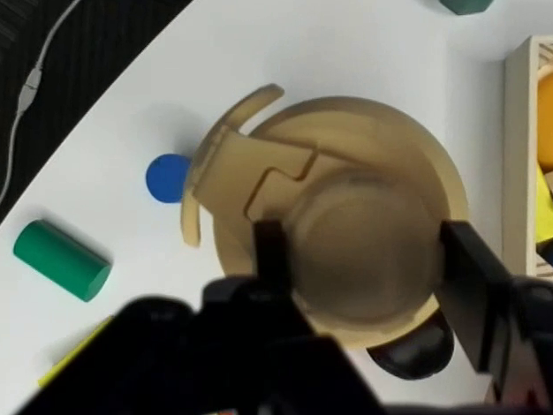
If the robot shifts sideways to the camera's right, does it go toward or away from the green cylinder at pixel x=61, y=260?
Away from
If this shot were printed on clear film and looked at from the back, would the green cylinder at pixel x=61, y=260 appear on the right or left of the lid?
Right
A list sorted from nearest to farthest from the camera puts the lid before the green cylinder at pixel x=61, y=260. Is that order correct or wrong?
Correct
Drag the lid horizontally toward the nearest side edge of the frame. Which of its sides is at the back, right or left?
Left
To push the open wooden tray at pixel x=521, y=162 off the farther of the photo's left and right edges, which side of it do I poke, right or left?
Right
